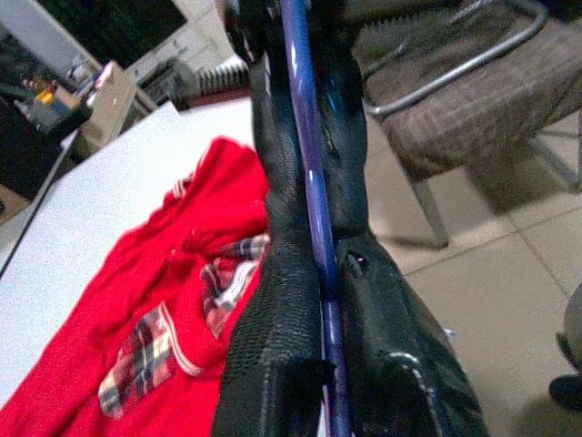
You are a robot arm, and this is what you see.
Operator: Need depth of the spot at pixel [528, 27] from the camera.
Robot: 77.0 centimeters
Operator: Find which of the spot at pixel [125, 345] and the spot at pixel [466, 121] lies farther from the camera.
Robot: The spot at pixel [466, 121]
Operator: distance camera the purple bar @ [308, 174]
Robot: 8.4 centimeters
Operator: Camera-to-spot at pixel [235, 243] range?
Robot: 38.4 centimeters
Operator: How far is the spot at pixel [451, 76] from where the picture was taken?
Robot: 79.6 centimeters
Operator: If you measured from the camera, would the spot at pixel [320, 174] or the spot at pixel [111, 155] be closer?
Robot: The spot at pixel [320, 174]
